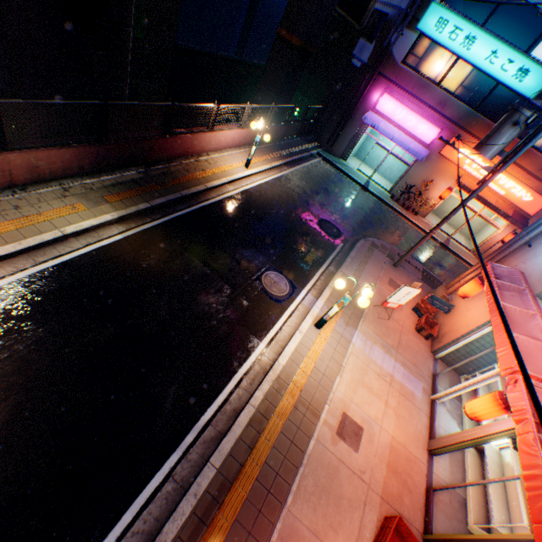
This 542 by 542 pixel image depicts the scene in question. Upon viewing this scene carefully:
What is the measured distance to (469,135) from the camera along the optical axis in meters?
17.2

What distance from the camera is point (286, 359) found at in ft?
24.1

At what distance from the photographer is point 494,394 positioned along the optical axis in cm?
571

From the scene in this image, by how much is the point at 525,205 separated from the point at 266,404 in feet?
69.6

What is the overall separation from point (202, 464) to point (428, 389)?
296 inches

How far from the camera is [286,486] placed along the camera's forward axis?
5.42 metres

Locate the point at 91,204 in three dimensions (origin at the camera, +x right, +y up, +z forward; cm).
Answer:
(-527, 195, 794)

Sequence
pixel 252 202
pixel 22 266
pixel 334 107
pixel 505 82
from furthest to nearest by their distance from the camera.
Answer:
1. pixel 334 107
2. pixel 505 82
3. pixel 252 202
4. pixel 22 266

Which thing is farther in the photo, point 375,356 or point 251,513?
point 375,356

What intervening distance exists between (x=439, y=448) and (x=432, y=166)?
18.3 m

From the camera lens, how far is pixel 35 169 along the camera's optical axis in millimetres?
7262

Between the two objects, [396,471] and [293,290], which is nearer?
[396,471]

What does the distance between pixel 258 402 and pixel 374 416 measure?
3.43 metres

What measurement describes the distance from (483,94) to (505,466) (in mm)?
19661

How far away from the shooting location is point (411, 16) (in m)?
15.9

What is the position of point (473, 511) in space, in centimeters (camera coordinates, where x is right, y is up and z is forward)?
(500, -594, 668)

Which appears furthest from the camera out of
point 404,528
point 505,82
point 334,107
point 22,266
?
point 334,107

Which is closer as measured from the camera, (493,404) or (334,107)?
(493,404)

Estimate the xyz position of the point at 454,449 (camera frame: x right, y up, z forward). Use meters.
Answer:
(4.69, -4.56, 6.94)

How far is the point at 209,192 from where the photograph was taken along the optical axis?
11266 mm

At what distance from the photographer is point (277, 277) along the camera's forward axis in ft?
31.8

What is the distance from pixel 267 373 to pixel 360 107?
788 inches

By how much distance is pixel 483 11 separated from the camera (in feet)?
49.5
